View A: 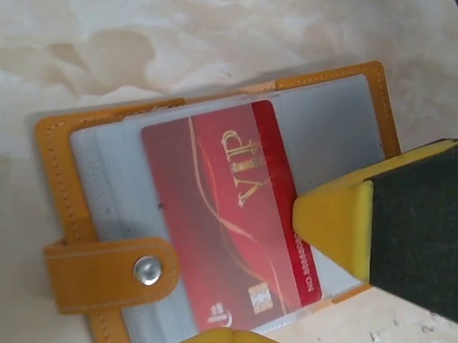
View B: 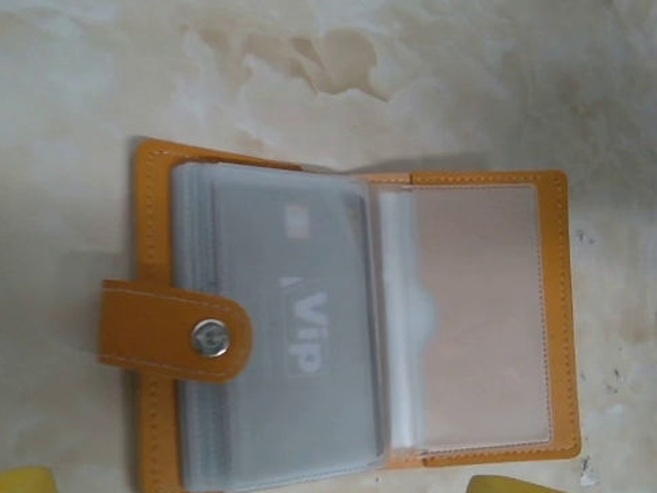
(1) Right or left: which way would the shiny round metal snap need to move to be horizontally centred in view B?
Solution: right
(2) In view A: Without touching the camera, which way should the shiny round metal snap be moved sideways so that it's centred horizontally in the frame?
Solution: right
